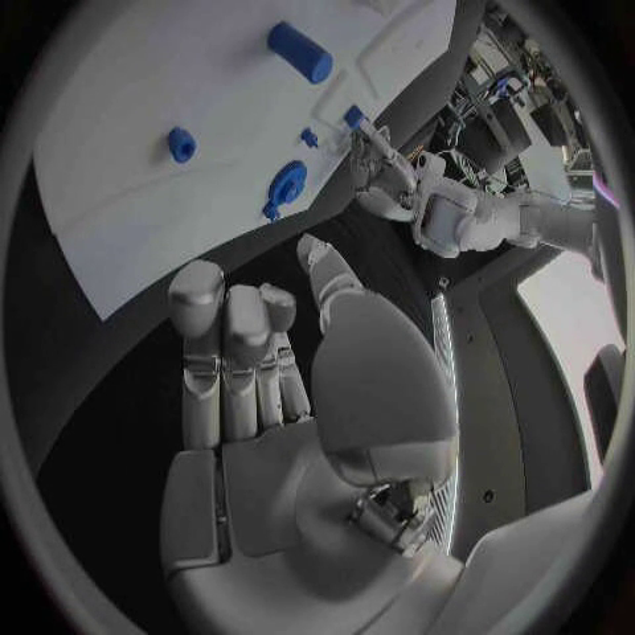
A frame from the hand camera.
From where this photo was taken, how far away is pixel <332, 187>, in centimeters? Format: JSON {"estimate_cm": 41.4}
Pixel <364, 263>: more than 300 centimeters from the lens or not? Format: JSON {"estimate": false}
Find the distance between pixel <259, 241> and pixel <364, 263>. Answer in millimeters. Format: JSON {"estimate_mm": 1266}
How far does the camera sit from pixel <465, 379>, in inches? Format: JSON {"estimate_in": 54.7}
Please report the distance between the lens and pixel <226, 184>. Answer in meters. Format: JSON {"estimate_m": 0.140}
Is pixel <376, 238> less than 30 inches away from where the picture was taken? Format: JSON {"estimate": false}
